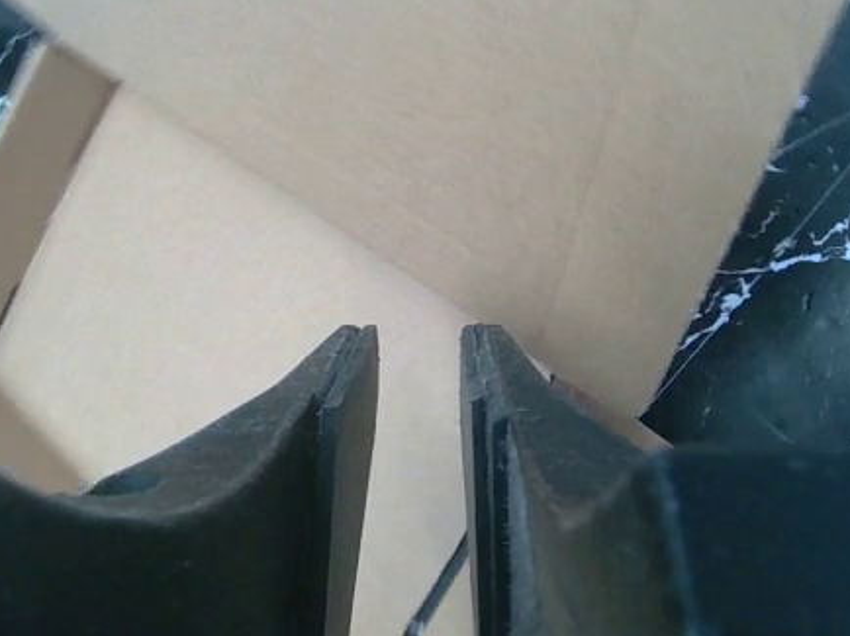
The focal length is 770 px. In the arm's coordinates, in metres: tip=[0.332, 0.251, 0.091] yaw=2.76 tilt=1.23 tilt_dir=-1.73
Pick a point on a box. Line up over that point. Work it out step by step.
Box: pixel (422, 55)
Where the gripper would land: (413, 340)
Offset right in the picture ~ 0.009 m
Offset up in the picture ~ 0.053 m
Picture right, in the arm's axes = (cos(yaw), sin(yaw)) = (cos(2.76), sin(2.76)) = (-0.928, 0.372)
Picture up, in the arm's axes = (-sin(yaw), cos(yaw)) = (-0.372, -0.928)
Move = offset right * picture right + offset up * picture up = 0.009 * (-0.928, 0.372) + 0.053 * (-0.372, -0.928) = (-0.028, -0.046) m
Goal = tip + move = (0.332, 0.251) + (-0.028, -0.046) = (0.304, 0.205) m
Distance to move = sqrt((-0.028)**2 + (-0.046)**2) = 0.054 m
Already lined up (within 0.02 m)? 0.054 >= 0.02, so no
